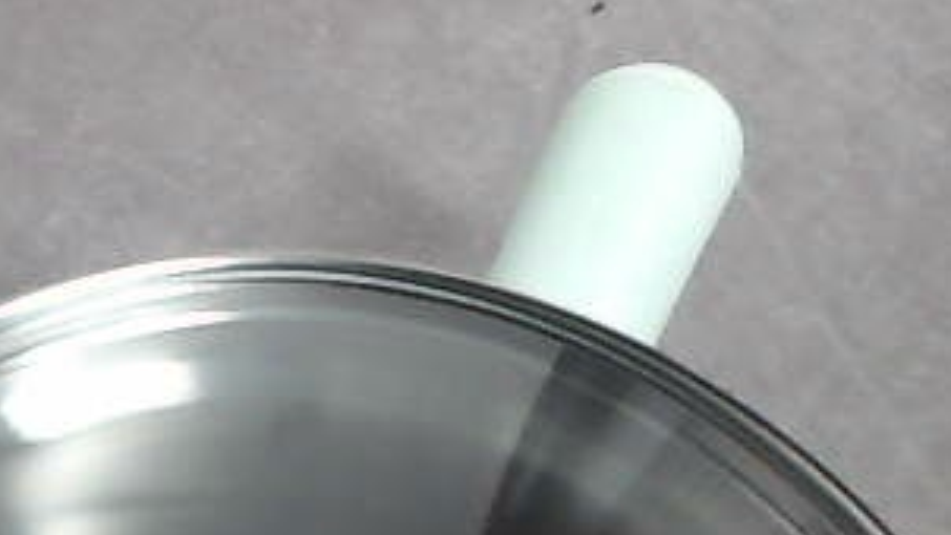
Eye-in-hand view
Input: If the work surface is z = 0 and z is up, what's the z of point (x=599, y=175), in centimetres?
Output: 11.7 centimetres
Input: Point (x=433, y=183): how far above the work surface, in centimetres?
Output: 0.0 centimetres
